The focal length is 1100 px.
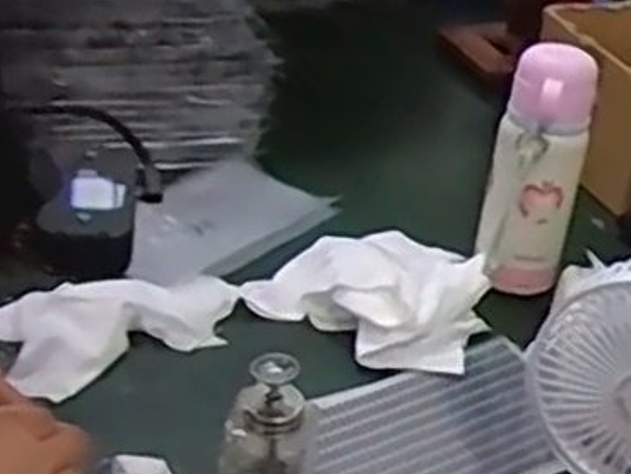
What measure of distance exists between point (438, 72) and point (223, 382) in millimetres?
635

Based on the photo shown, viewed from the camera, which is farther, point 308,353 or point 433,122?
point 433,122

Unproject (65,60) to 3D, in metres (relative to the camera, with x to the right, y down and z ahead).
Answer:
(-0.237, -0.167, 1.047)

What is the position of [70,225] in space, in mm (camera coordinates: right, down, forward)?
(-118, -6, 533)

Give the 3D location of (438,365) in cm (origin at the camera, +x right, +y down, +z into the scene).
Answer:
(9.5, 9.9, 85.2)

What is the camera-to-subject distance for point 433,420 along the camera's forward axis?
0.812 metres

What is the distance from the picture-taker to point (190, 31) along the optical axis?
1100mm

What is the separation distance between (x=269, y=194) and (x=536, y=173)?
29.2 cm

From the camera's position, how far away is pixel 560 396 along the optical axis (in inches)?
26.77

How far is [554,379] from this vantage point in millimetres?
676

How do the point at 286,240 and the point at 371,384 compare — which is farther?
the point at 286,240

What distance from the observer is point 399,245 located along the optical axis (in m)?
0.952

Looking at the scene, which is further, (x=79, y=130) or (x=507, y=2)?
(x=507, y=2)

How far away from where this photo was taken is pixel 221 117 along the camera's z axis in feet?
3.720

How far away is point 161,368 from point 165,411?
5.2 cm

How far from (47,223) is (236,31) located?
604 millimetres

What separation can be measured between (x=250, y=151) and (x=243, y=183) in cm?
10.0

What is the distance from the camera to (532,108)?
862 mm

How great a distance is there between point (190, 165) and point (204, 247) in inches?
5.22

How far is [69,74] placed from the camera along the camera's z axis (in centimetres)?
105.6

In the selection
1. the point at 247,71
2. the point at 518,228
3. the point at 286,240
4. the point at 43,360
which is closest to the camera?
the point at 43,360

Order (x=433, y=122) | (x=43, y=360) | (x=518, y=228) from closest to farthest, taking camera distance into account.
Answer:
(x=43, y=360)
(x=518, y=228)
(x=433, y=122)

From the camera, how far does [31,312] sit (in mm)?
868
